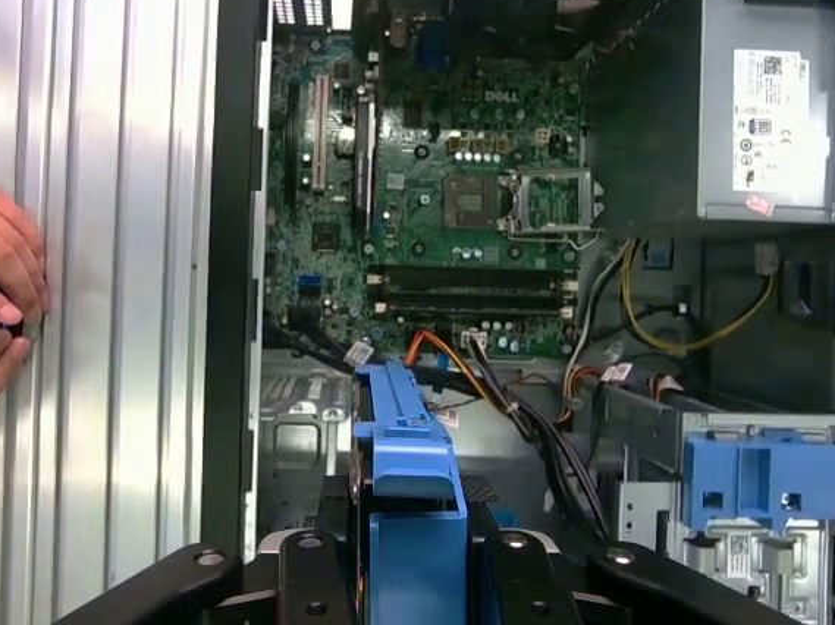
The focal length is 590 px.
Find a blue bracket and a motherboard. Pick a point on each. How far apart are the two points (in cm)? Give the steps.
Blue bracket: at (772, 479), depth: about 29.9 cm
Motherboard: at (430, 191), depth: about 45.0 cm
Offset in the image plane: about 23.5 cm
Depth offset = 45.0 - 29.9 = 15.1 cm
Distance = sqrt(offset in the image plane^2 + depth offset^2) = sqrt(23.5^2 + 15.1^2) = 27.9 cm
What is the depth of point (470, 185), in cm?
44.9
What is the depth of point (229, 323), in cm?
28.7
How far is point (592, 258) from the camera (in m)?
0.464
